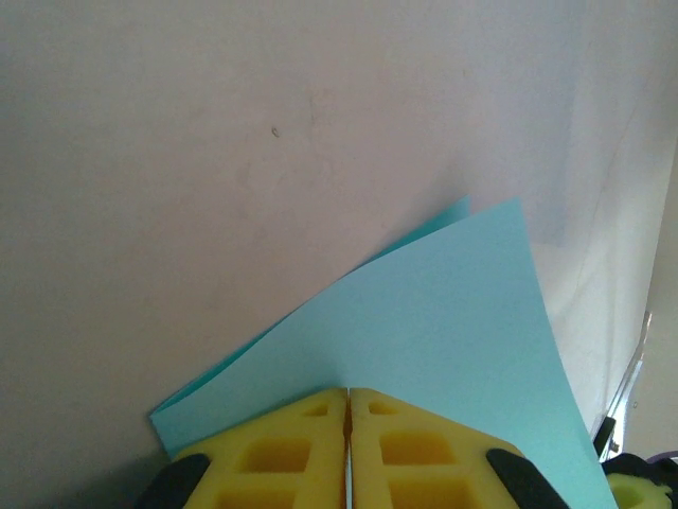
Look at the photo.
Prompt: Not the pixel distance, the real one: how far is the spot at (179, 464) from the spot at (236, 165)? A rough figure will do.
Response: Around 0.05 meters.

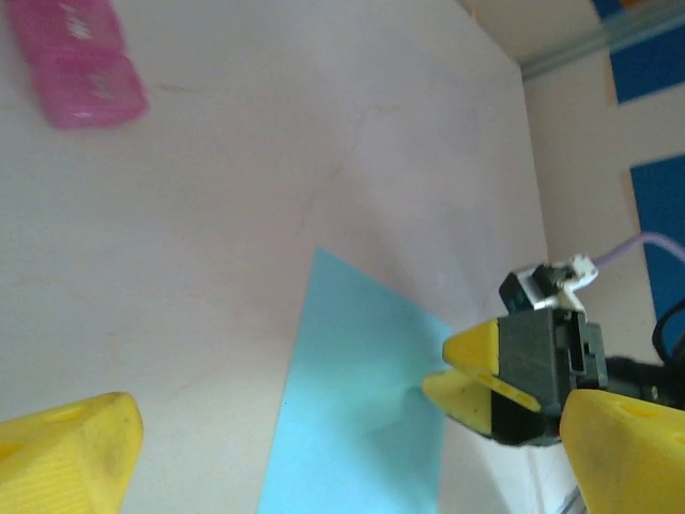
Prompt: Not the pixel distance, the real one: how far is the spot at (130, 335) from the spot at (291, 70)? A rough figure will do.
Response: Around 0.22 meters.

